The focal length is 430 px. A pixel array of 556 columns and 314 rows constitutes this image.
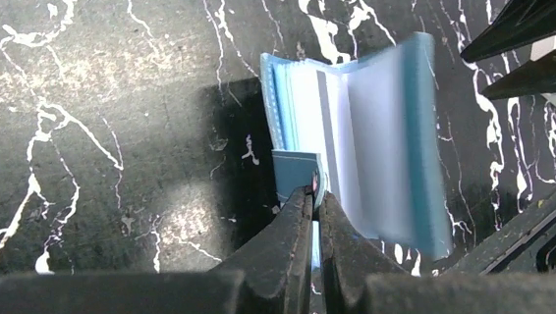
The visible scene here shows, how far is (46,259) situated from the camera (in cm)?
17.7

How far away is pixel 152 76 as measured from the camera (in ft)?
0.652

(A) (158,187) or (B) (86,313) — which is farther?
(A) (158,187)

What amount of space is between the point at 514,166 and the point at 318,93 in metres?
0.240

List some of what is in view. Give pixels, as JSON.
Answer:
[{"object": "credit card", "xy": [294, 170]}]

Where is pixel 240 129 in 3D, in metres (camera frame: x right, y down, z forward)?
(-0.019, -0.014, 0.221)

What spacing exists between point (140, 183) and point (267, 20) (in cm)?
10.8

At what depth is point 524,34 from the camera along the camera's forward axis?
0.757 ft

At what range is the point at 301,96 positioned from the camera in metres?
0.205

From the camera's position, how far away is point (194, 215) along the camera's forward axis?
0.208m

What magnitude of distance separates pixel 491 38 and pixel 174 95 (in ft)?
0.631

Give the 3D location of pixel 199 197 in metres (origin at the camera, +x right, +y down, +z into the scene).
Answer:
(-0.037, 0.019, 0.209)

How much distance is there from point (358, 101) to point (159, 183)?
4.05 inches

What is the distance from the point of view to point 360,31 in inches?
10.39

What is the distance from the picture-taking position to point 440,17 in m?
0.306

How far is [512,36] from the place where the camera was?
9.31 inches

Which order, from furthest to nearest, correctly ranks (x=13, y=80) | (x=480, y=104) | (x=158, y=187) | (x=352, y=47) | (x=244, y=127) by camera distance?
(x=480, y=104)
(x=352, y=47)
(x=244, y=127)
(x=158, y=187)
(x=13, y=80)

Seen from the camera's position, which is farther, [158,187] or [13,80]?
[158,187]
